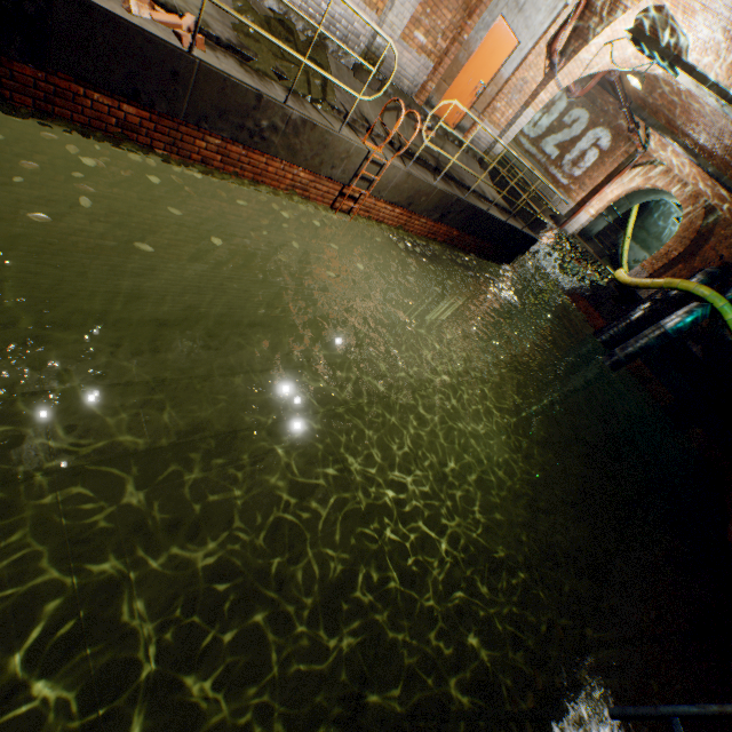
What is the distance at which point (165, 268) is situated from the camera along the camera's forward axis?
623cm

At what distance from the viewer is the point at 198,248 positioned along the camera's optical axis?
622 centimetres

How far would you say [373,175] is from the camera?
6.61m

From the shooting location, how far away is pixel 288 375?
8.91 meters

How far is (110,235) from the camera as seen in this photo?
208 inches

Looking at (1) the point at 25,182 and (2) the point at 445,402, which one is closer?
(1) the point at 25,182

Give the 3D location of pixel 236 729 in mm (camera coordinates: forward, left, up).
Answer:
(5016, 1779, -4976)

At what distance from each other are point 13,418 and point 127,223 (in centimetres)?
327

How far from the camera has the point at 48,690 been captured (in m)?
4.21

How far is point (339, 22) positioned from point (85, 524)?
9101 mm

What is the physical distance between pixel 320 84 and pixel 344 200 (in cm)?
176

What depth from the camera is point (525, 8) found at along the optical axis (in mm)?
7711

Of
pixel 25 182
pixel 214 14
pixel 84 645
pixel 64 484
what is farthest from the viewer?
pixel 64 484

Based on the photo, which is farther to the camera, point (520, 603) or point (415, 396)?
point (415, 396)

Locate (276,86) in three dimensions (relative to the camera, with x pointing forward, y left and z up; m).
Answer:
(5.19, 1.27, 3.97)

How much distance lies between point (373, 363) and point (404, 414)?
6.03ft

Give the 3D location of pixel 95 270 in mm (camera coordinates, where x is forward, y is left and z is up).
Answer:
(5648, 4175, 1474)

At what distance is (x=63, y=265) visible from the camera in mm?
5344

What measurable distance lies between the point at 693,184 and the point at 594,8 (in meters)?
10.1

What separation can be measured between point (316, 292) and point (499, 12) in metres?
6.88

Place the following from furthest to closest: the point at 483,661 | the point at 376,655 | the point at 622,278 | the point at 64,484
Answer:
the point at 622,278, the point at 483,661, the point at 376,655, the point at 64,484

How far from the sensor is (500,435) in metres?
14.2
